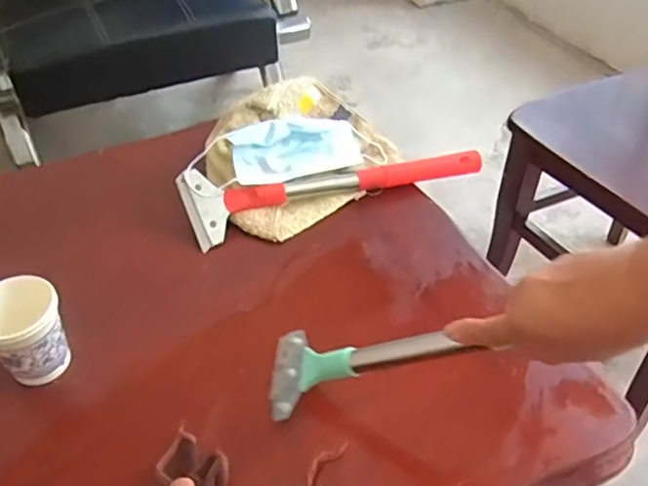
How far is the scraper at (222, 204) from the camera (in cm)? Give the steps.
Edges: (194, 235), (479, 152)
Actual size ≈ 37.9 cm
Apparent size = √((479 − 194)² + (235 − 152)²) = 297 px
Focal length ≈ 600 px
Depth = focal length × actual size ÷ apparent size = 600 × 37.9 ÷ 297 = 76.6 cm
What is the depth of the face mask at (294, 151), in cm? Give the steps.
Edges: (232, 161), (355, 135)
Actual size ≈ 16.0 cm
Apparent size = √((355 − 232)² + (161 − 135)²) = 126 px
Depth = focal length × actual size ÷ apparent size = 600 × 16.0 ÷ 126 = 76.2 cm
